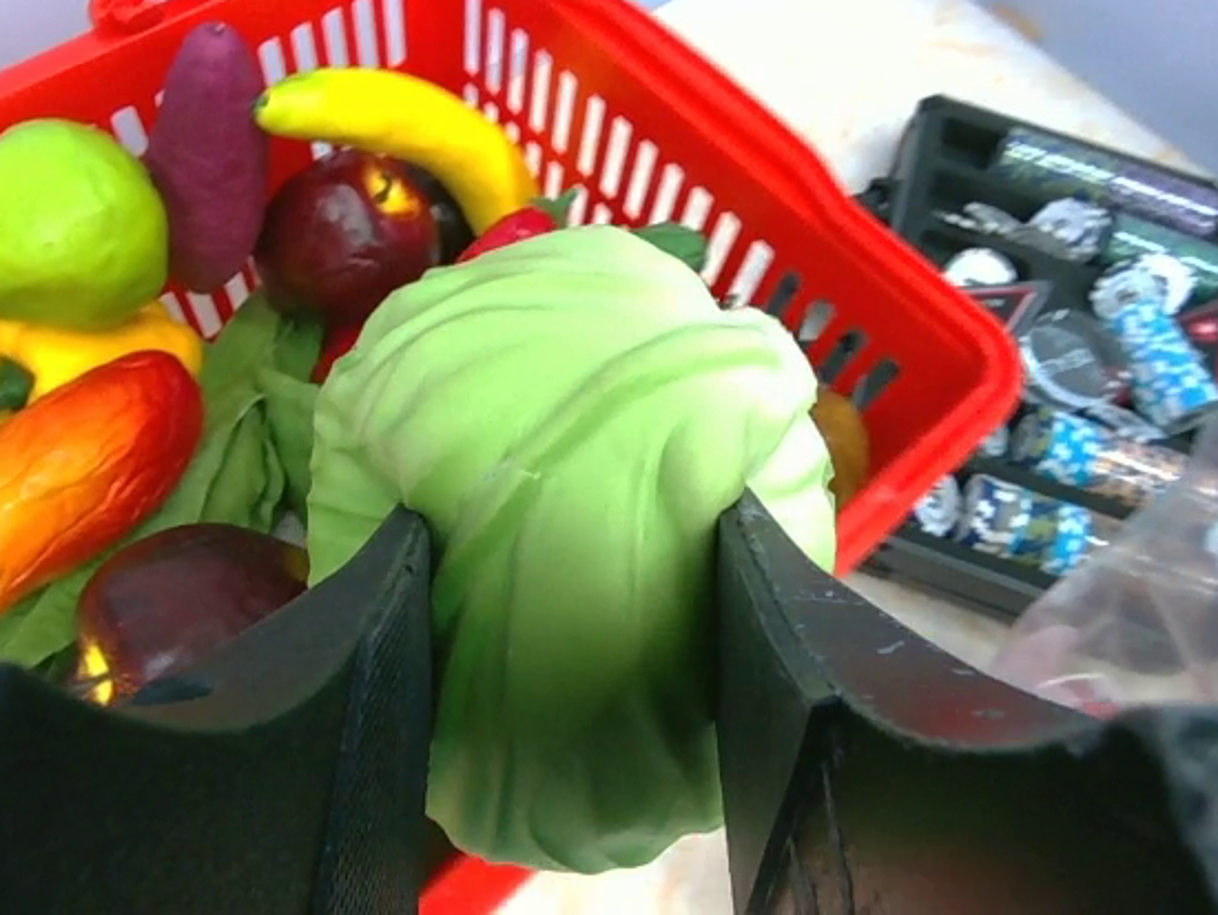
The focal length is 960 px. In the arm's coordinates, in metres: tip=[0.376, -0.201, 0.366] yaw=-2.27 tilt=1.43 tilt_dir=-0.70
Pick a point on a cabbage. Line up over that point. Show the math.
Cabbage: at (561, 384)
Where the gripper would land: (584, 507)
Gap right in the image ~ -0.005 m
Gap up in the image ~ 0.003 m
Image right, in the arm's axes = (cos(yaw), sin(yaw)) = (cos(-2.27), sin(-2.27)) = (-0.644, -0.765)
Image up, in the arm's axes = (-sin(yaw), cos(yaw)) = (0.765, -0.644)
Move = gap right * image right + gap up * image up = -0.005 * (-0.644, -0.765) + 0.003 * (0.765, -0.644) = (0.006, 0.002) m
Goal = tip + move = (0.376, -0.201) + (0.006, 0.002) = (0.382, -0.199) m
Distance to move = sqrt(0.006**2 + 0.002**2) = 0.006 m
Lined up already (within 0.02 m)? 0.006 < 0.02, so yes
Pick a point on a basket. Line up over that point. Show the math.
Basket: at (638, 63)
Where the gripper would land: (584, 507)
Gap right in the image ~ 0.025 m
Gap up in the image ~ 0.236 m
Image right, in the arm's axes = (cos(yaw), sin(yaw)) = (cos(-2.27), sin(-2.27)) = (-0.644, -0.765)
Image up, in the arm's axes = (-sin(yaw), cos(yaw)) = (0.765, -0.644)
Move = gap right * image right + gap up * image up = 0.025 * (-0.644, -0.765) + 0.236 * (0.765, -0.644) = (0.164, -0.171) m
Goal = tip + move = (0.376, -0.201) + (0.164, -0.171) = (0.540, -0.372) m
Distance to move = sqrt(0.164**2 + (-0.171)**2) = 0.237 m
Lined up already (within 0.02 m)? 0.237 >= 0.02, so no
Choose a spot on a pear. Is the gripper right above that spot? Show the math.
Pear: at (40, 218)
Where the gripper would land: (584, 507)
Gap right in the image ~ -0.171 m
Gap up in the image ~ 0.145 m
Image right, in the arm's axes = (cos(yaw), sin(yaw)) = (cos(-2.27), sin(-2.27)) = (-0.644, -0.765)
Image up, in the arm's axes = (-sin(yaw), cos(yaw)) = (0.765, -0.644)
Move = gap right * image right + gap up * image up = -0.171 * (-0.644, -0.765) + 0.145 * (0.765, -0.644) = (0.221, 0.037) m
Goal = tip + move = (0.376, -0.201) + (0.221, 0.037) = (0.597, -0.164) m
Distance to move = sqrt(0.221**2 + 0.037**2) = 0.224 m
Lined up (within 0.02 m)? 0.224 >= 0.02, so no
